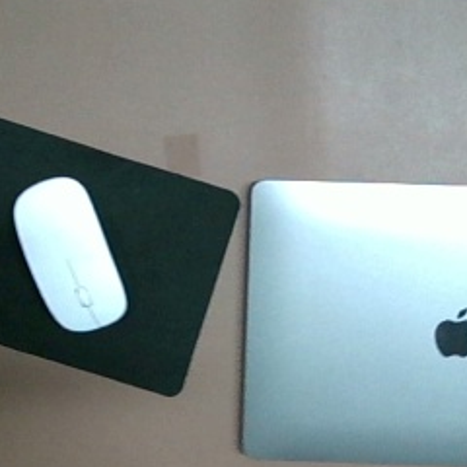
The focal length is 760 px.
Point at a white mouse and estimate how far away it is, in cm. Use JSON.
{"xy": [61, 238], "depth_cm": 53.1}
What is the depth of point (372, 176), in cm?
53.7
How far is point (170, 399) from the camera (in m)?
0.580
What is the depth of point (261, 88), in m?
0.527
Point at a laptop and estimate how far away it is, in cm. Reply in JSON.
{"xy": [442, 325], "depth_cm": 55.2}
